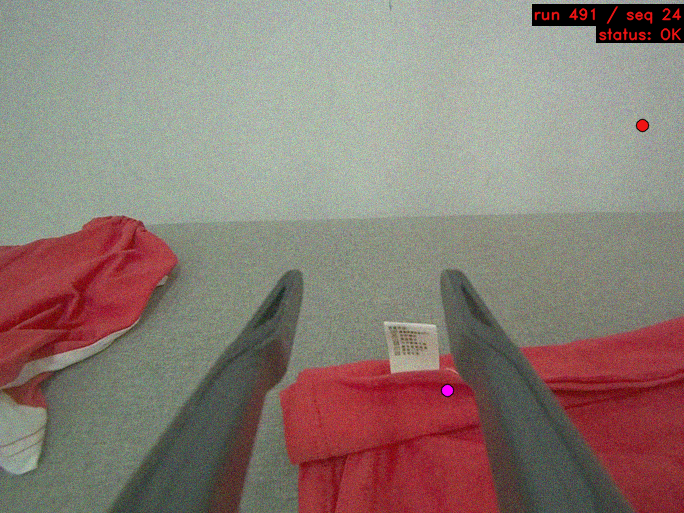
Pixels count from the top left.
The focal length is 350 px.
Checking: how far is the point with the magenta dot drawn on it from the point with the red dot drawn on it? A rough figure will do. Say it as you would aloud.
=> Six hundred fifteen millimetres
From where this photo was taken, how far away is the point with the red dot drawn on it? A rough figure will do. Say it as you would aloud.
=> Five hundred fourteen millimetres
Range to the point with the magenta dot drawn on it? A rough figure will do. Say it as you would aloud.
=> One hundred seventy-nine millimetres
